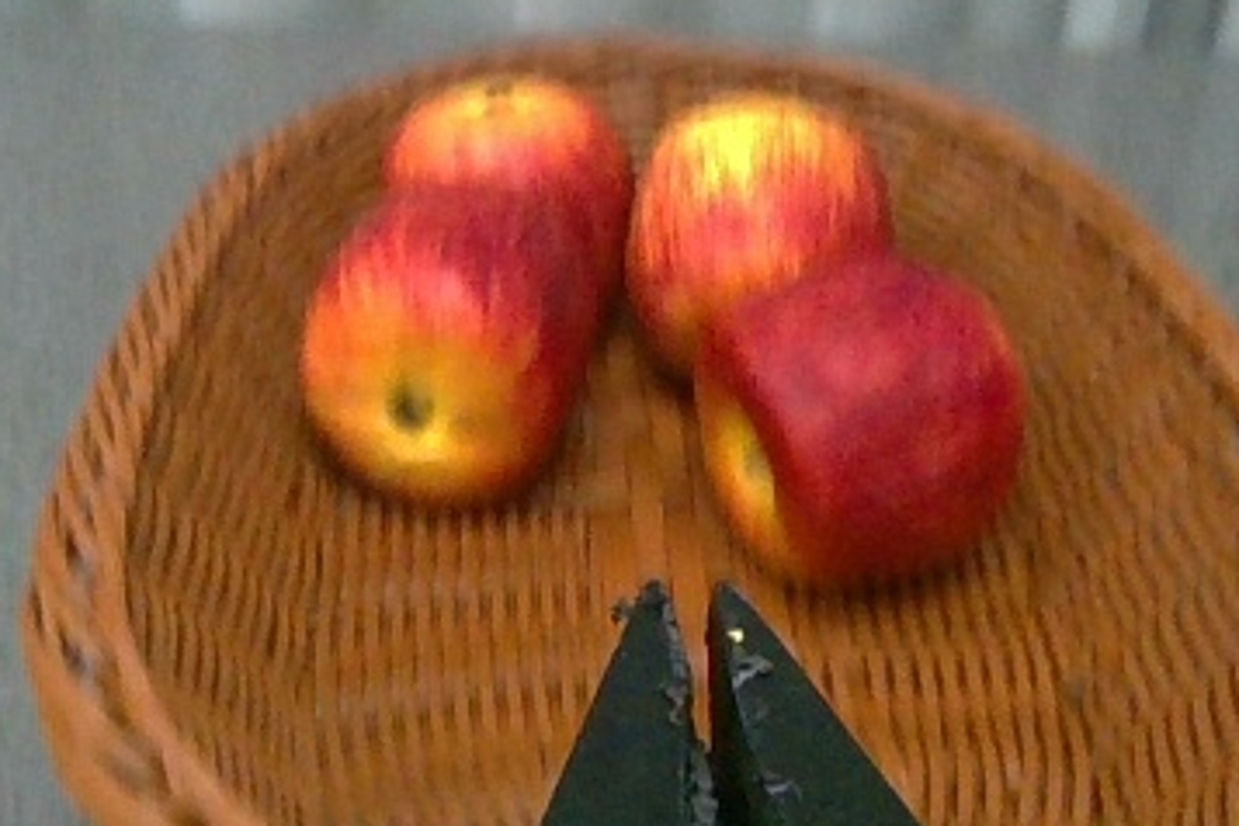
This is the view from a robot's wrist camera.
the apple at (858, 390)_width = 7cm
